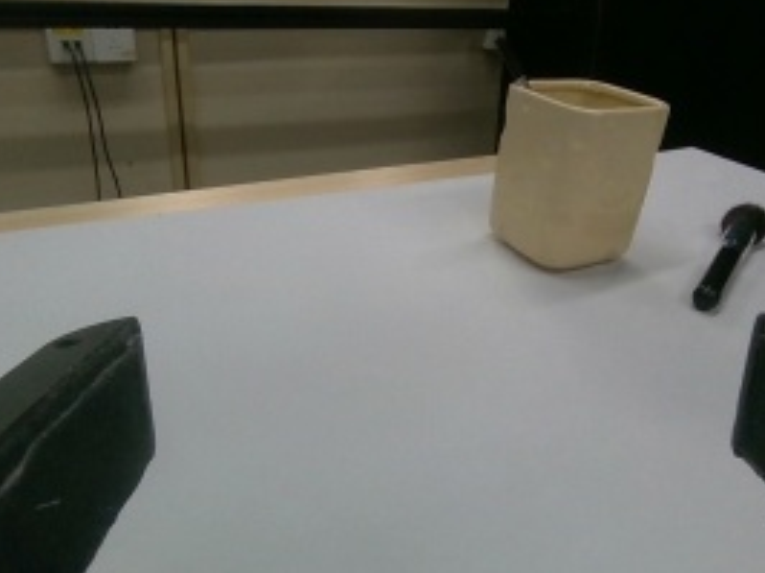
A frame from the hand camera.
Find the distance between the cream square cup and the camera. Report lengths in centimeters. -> roughly 37.6 centimetres
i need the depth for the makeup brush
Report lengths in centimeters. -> roughly 42.9 centimetres
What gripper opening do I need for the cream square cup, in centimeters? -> roughly 9.8 centimetres
